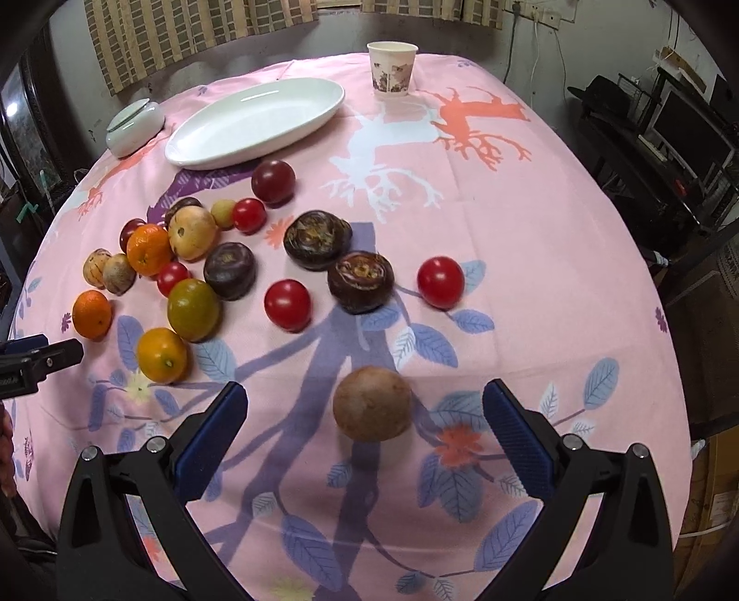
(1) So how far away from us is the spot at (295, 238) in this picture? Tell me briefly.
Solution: Approximately 0.190 m.
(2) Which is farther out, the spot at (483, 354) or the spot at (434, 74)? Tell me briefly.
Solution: The spot at (434, 74) is deeper.
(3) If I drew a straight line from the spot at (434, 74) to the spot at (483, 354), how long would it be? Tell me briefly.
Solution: Just about 0.506 m.
